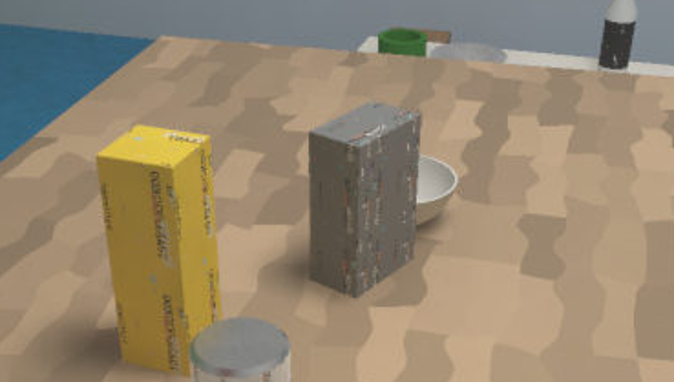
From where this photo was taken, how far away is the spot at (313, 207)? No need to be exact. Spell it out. Ninety-six centimetres
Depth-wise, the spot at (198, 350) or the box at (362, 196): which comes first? The spot at (198, 350)
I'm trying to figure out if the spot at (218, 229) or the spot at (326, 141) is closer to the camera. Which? The spot at (326, 141)
